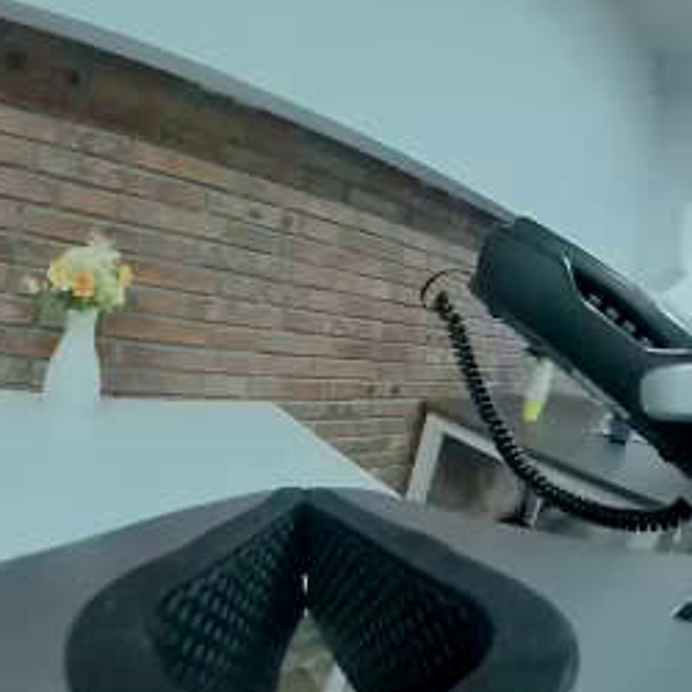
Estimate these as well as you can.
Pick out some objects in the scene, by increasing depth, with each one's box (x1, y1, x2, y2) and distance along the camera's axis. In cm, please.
- yellow flower bouquet: [22, 235, 133, 313]; 61.8 cm
- white flower vase: [42, 310, 100, 412]; 66.4 cm

